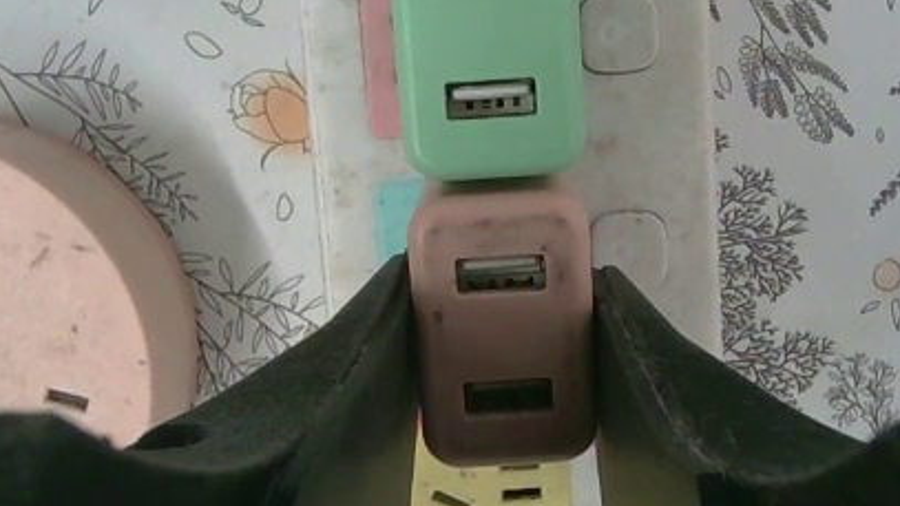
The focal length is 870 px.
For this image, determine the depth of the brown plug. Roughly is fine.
It's roughly 5 inches from the lens.
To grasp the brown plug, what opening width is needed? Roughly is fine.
It measures about 1 inch.
